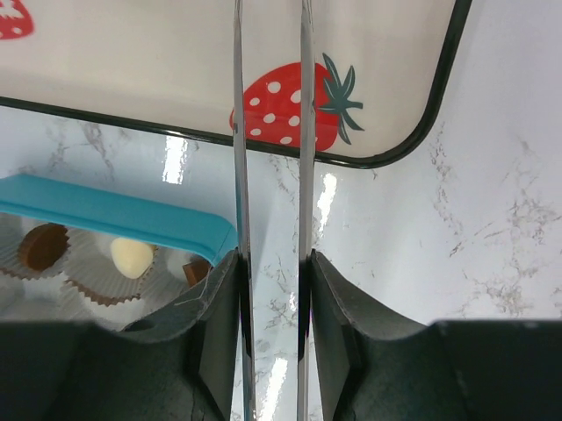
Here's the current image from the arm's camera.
Question: The point at <30, 267> and the point at <374, 253>: distance?
a. 24.8 cm
b. 36.8 cm
c. 54.7 cm
Answer: a. 24.8 cm

Question: Judging by depth only, is the point at <224, 85> nearer to the viewer than the point at <374, 253>?
a. Yes
b. No
Answer: a. Yes

Question: Depth-wise, the point at <234, 53> or the point at <222, 263>: which comes first?
a. the point at <234, 53>
b. the point at <222, 263>
Answer: b. the point at <222, 263>

Question: For my depth test, please say which of the point at <211, 36> and the point at <186, 301> is the farther object.
a. the point at <211, 36>
b. the point at <186, 301>
Answer: a. the point at <211, 36>

Question: How much distance lies between the point at <224, 85> and the point at <222, 263>, point to point?
a. 39.1 cm
b. 23.5 cm
c. 14.1 cm
d. 65.1 cm
Answer: c. 14.1 cm

Question: dist the point at <234, 53> to the point at <186, 301>?
a. 17.6 cm
b. 35.5 cm
Answer: a. 17.6 cm

